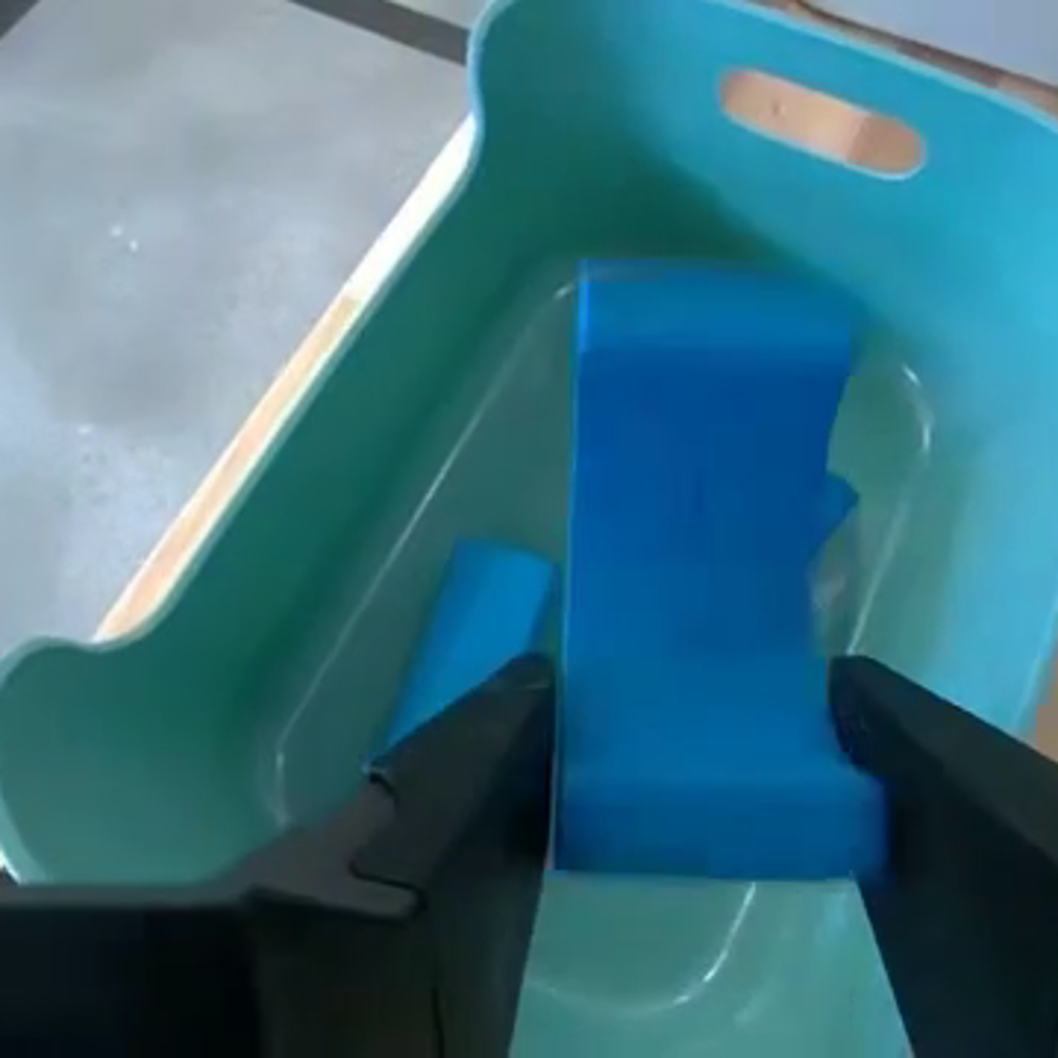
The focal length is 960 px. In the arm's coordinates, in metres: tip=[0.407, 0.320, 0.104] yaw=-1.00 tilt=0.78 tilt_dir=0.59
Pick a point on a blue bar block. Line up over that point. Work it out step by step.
Blue bar block: at (703, 530)
Where the gripper would land: (709, 704)
Error right in the image ~ -0.001 m
Error up in the image ~ 0.016 m
Image right, in the arm's axes = (cos(yaw), sin(yaw)) = (cos(-1.00), sin(-1.00)) = (0.540, -0.841)
Image up, in the arm's axes = (-sin(yaw), cos(yaw)) = (0.841, 0.540)
Move = error right * image right + error up * image up = -0.001 * (0.540, -0.841) + 0.016 * (0.841, 0.540) = (0.013, 0.009) m
Target = tip + move = (0.407, 0.320) + (0.013, 0.009) = (0.420, 0.329) m
Length of the move = sqrt(0.013**2 + 0.009**2) = 0.016 m
Lined up before moving (within 0.02 m)? 0.016 < 0.02, so yes
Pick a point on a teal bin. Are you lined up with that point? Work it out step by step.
Teal bin: at (1027, 327)
Where the gripper would land: (709, 704)
Error right in the image ~ 0.075 m
Error up in the image ~ 0.097 m
Image right, in the arm's axes = (cos(yaw), sin(yaw)) = (cos(-1.00), sin(-1.00)) = (0.540, -0.841)
Image up, in the arm's axes = (-sin(yaw), cos(yaw)) = (0.841, 0.540)
Move = error right * image right + error up * image up = 0.075 * (0.540, -0.841) + 0.097 * (0.841, 0.540) = (0.122, -0.011) m
Target = tip + move = (0.407, 0.320) + (0.122, -0.011) = (0.529, 0.309) m
Length of the move = sqrt(0.122**2 + (-0.011)**2) = 0.122 m
Lined up (within 0.02 m)? 0.122 >= 0.02, so no
